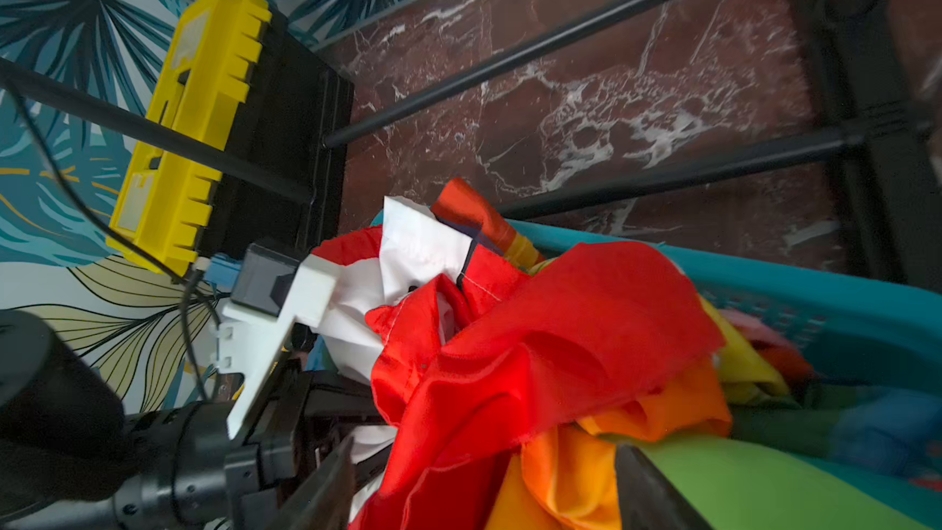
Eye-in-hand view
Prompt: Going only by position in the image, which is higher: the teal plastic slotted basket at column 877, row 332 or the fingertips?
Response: the teal plastic slotted basket at column 877, row 332

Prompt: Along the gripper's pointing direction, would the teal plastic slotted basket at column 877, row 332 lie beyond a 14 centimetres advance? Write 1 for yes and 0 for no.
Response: 0

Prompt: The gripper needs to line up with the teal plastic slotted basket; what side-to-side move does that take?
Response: 16.1 centimetres to the right

